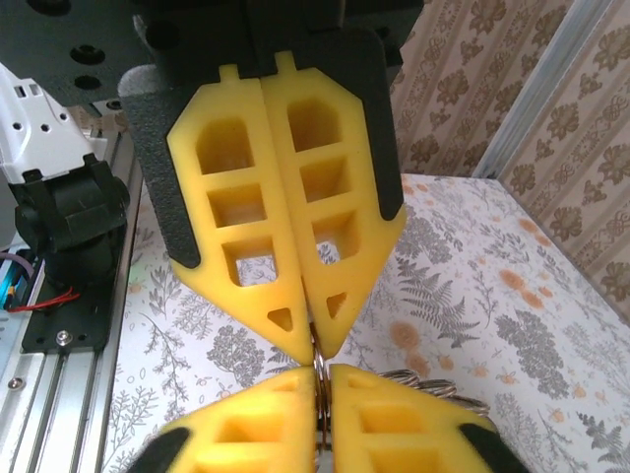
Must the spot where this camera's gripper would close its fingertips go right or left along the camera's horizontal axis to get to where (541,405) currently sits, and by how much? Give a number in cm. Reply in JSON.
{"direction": "right", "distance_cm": 26.0}

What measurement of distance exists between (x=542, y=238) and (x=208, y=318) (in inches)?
24.03

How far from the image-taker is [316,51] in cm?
7.5

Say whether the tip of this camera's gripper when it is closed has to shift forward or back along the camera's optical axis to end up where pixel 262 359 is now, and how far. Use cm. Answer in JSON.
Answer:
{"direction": "forward", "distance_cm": 31.5}

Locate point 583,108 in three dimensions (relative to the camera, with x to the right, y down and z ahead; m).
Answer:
(0.485, -0.232, 0.695)

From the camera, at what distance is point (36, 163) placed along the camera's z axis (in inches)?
12.28

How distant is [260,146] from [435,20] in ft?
2.269

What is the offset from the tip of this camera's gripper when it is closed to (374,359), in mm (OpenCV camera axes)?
(64, 105, 347)

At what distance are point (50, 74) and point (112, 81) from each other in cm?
1.3

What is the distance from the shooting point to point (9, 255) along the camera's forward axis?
1.398ft

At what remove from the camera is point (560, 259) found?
2.196ft

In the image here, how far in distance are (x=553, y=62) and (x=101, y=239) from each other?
2.680ft

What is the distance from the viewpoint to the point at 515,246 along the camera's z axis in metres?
0.666

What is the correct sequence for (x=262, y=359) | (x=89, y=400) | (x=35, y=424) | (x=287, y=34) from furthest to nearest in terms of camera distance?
(x=262, y=359) > (x=89, y=400) > (x=35, y=424) > (x=287, y=34)

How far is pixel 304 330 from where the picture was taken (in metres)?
0.084

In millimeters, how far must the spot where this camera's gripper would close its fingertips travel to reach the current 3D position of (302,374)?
13

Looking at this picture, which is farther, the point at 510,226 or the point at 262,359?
the point at 510,226

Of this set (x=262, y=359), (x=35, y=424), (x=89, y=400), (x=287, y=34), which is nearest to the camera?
(x=287, y=34)

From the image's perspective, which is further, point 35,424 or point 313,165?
point 35,424

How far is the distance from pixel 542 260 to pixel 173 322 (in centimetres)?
59.5

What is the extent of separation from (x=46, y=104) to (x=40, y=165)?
0.050 m

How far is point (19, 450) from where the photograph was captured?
0.306 metres

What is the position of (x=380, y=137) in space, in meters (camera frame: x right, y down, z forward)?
(0.013, -0.021, 0.081)

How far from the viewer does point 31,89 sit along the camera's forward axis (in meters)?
0.307

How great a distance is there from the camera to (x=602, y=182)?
662 mm

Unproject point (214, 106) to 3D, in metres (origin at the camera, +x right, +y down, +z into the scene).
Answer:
(-0.020, -0.025, 0.073)

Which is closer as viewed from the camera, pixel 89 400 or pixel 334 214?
pixel 334 214
